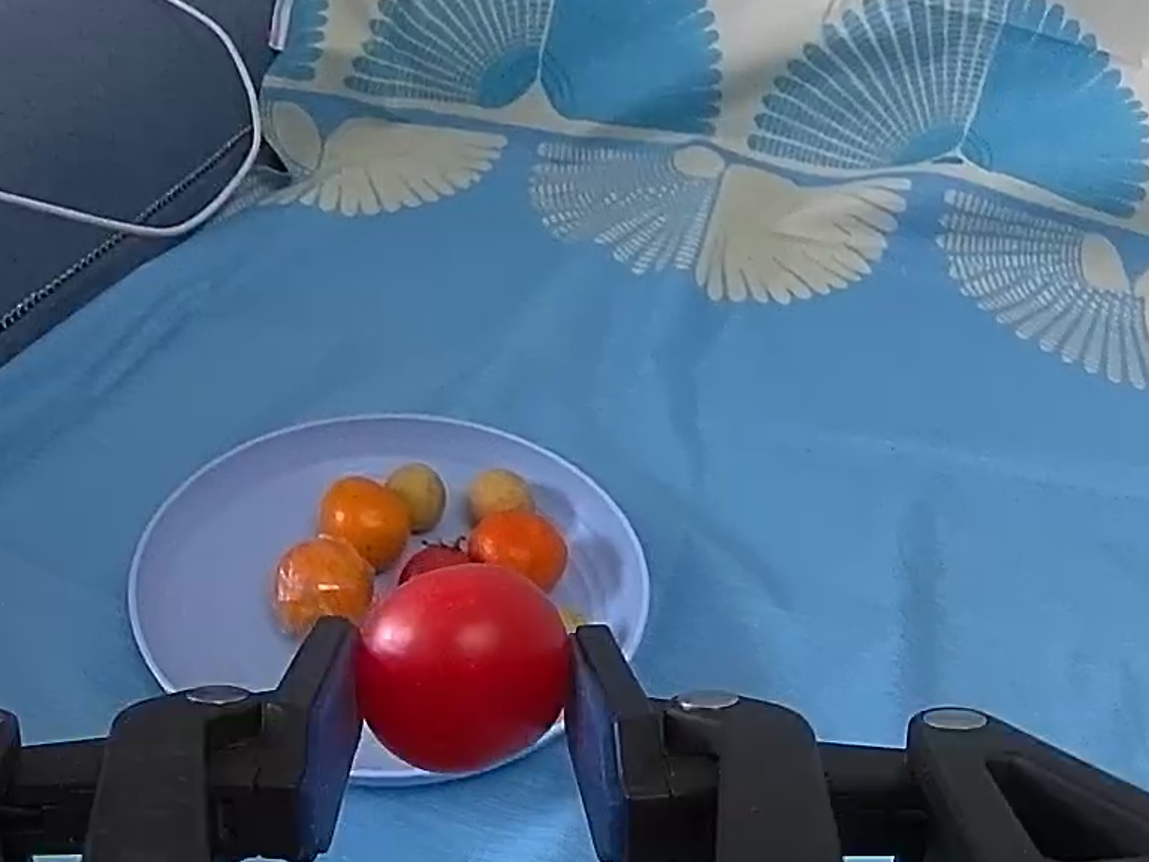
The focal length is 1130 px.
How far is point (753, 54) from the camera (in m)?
0.699
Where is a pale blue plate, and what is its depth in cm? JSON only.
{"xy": [198, 573], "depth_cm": 42.7}
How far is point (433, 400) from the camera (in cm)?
53.6
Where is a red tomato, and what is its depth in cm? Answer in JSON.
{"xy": [464, 654], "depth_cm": 12.7}
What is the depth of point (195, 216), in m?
0.694
